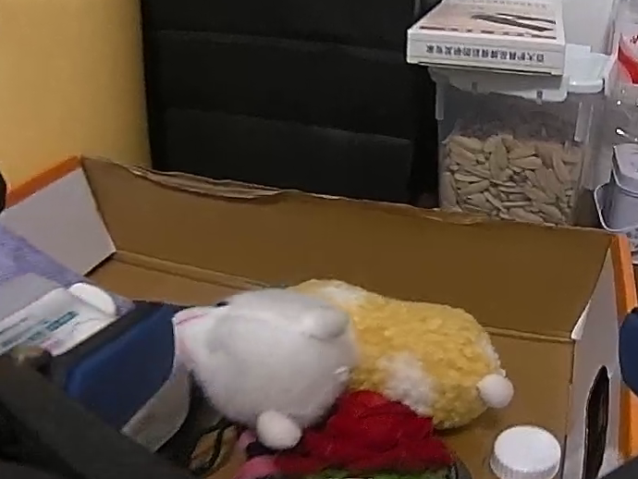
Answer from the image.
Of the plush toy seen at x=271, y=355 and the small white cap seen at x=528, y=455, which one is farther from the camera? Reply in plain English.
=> My answer is the small white cap.
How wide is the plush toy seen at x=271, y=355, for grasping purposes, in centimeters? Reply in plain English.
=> I'd say 5.4 cm.
